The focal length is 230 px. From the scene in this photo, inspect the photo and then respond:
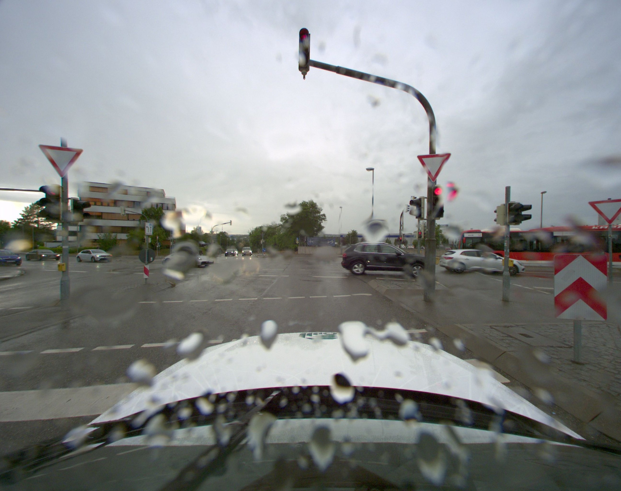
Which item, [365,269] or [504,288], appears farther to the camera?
[365,269]

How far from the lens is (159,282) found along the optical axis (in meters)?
9.11

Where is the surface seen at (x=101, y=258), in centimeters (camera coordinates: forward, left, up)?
(2631, 2418, -161)

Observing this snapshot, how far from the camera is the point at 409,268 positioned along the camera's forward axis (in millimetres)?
11487

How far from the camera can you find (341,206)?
128 feet

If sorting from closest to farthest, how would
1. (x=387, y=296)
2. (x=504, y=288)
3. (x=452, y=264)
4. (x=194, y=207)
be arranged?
1. (x=504, y=288)
2. (x=387, y=296)
3. (x=452, y=264)
4. (x=194, y=207)

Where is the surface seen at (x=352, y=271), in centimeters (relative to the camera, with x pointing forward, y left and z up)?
(1223, -196, -141)

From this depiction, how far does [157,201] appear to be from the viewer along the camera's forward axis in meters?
60.4

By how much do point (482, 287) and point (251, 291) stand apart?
8.53m

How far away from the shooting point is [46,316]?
17.3 feet

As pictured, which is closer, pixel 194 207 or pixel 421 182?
pixel 421 182

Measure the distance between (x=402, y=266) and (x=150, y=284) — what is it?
36.4 ft

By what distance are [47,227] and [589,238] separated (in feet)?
418

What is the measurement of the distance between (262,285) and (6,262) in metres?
28.8

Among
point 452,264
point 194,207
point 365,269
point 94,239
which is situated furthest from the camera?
point 94,239

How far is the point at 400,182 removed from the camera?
654 cm

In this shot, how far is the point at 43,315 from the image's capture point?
209 inches

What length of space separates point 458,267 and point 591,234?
1519 cm

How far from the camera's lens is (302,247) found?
46416 millimetres

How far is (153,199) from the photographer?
59922mm

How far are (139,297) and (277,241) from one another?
69.3 metres

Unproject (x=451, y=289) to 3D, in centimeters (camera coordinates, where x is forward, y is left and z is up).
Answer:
(834, -488, -160)
